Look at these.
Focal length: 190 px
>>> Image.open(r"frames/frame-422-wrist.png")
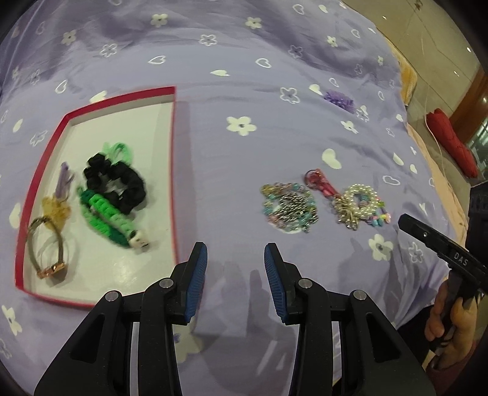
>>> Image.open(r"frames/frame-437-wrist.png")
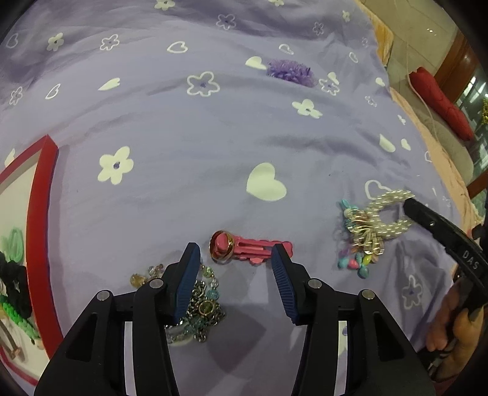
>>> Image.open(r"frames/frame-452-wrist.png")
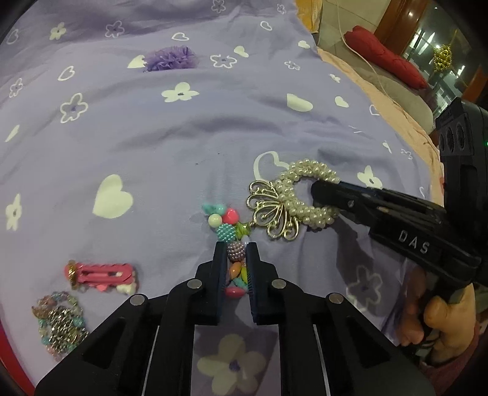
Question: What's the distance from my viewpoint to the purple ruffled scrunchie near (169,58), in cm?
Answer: 18.9

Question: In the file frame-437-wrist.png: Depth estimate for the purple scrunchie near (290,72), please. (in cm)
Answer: 22.9

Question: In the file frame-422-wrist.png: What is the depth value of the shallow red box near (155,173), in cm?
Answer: 19.4

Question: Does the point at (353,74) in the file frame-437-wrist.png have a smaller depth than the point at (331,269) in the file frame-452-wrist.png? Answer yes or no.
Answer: no

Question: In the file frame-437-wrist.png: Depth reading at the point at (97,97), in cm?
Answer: 18.1

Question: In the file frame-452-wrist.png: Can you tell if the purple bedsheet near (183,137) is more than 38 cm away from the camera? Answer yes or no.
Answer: no

